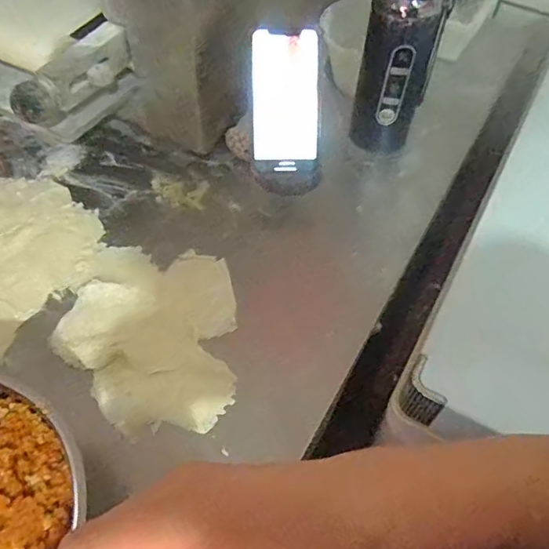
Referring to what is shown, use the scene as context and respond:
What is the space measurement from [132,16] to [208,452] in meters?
0.423

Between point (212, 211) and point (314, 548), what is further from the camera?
point (212, 211)

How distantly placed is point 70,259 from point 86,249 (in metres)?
0.019

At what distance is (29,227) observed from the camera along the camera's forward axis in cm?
56.2

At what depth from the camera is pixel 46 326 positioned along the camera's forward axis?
50.6 centimetres

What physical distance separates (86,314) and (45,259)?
8.8 centimetres

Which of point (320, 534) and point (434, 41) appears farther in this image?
point (434, 41)

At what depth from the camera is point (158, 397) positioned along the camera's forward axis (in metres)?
0.457

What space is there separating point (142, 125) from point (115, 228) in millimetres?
146

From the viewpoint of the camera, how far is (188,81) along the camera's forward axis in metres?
0.549

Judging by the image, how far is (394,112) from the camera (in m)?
0.608

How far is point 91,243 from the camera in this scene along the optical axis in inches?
21.86

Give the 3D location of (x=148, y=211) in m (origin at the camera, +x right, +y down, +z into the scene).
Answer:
(-0.141, -0.071, 0.587)

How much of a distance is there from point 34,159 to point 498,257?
1.752 feet

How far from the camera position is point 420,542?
229mm

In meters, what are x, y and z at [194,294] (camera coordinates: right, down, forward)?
(-0.078, 0.020, 0.516)

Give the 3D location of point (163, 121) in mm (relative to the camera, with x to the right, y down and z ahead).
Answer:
(-128, -175, 603)

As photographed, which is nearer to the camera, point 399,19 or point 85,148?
point 399,19

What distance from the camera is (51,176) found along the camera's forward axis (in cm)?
61.3

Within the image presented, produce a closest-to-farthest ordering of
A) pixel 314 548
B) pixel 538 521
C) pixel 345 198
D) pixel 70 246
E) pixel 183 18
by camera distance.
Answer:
pixel 314 548 → pixel 538 521 → pixel 183 18 → pixel 70 246 → pixel 345 198

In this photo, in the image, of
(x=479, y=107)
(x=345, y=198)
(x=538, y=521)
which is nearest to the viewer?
(x=538, y=521)

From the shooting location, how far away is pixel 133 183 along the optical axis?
0.614 m

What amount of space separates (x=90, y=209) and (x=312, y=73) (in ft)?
0.931
